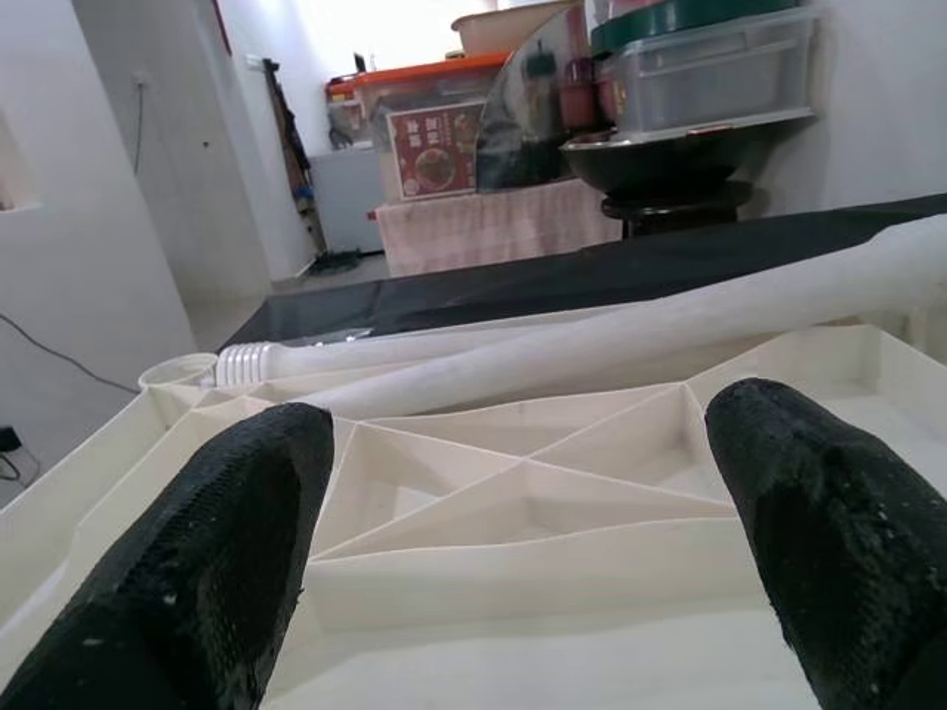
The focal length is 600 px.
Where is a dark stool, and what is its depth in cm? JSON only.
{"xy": [648, 215], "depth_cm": 88.9}
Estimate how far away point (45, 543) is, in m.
0.23
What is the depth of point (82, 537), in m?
0.23
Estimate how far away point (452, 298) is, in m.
0.48
